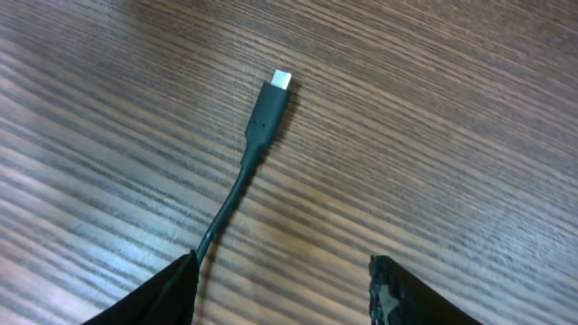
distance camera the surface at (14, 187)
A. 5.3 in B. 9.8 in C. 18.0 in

A

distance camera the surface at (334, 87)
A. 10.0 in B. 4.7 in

B

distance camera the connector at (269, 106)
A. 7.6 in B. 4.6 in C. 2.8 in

B

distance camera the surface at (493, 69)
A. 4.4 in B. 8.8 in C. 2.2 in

A

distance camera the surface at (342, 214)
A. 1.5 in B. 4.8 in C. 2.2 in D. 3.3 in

B

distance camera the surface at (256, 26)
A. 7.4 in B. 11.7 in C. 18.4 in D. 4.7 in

D

